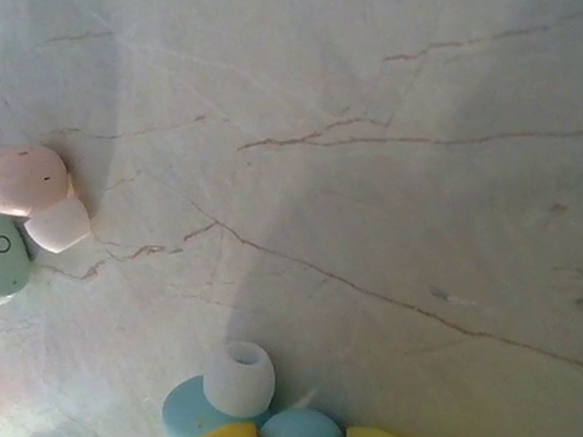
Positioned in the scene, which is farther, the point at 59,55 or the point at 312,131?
the point at 59,55

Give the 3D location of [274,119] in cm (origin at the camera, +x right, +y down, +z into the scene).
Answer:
(-0.2, -1.4, 8.2)

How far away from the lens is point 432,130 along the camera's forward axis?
6.8 centimetres

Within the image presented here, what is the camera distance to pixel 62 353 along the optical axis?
15.3 centimetres

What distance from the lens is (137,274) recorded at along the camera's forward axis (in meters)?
0.117

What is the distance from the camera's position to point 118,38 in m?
0.097

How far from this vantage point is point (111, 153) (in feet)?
0.357

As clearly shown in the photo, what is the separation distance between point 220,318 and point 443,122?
0.186 ft

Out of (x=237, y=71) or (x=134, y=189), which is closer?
(x=237, y=71)

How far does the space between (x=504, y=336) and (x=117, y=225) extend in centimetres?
7.7

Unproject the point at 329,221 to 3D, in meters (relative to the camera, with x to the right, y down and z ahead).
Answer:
(0.005, 0.000, 0.081)

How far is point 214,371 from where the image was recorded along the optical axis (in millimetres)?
96

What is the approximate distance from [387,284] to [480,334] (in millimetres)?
14

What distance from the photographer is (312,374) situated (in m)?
0.094

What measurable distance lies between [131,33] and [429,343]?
0.067 m

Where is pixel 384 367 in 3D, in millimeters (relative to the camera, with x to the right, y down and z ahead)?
(14, 22, 83)

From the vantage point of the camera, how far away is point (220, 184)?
93 millimetres

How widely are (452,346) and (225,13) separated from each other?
55 millimetres

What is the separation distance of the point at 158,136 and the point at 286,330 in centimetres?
3.9

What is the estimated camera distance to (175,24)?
0.088 meters

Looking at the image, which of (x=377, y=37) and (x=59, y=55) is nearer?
(x=377, y=37)
